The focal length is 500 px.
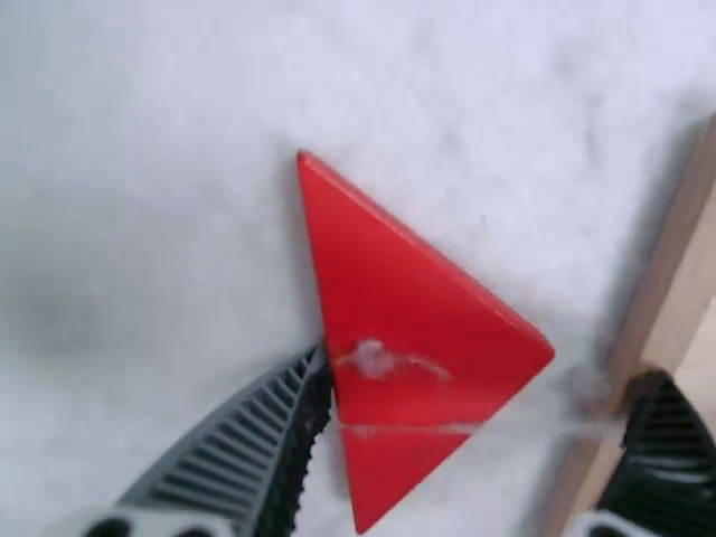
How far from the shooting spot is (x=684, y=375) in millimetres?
113

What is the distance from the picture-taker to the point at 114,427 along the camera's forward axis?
4.76 inches

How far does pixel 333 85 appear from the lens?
91mm

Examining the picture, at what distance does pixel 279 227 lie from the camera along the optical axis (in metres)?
0.10

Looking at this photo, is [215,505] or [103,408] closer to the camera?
[215,505]

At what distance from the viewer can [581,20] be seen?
0.289 ft

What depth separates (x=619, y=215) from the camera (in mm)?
101

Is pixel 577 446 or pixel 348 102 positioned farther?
pixel 577 446

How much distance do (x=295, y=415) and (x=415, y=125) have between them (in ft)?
0.20

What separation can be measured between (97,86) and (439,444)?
10.1cm

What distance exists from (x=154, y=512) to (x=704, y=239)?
0.356ft

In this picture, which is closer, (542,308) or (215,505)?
(215,505)

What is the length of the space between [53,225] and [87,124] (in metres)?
0.02

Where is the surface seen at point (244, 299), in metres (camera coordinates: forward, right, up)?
(0.108, -0.024, -0.006)

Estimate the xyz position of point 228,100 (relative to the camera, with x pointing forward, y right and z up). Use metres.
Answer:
(0.092, -0.023, 0.031)

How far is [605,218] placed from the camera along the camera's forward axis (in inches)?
3.97

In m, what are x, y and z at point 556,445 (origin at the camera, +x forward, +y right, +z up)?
(0.122, 0.048, -0.042)

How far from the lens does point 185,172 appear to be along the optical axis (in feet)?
0.32

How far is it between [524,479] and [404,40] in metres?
0.10

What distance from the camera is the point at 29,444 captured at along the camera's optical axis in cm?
12.3

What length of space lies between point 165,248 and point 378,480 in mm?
72
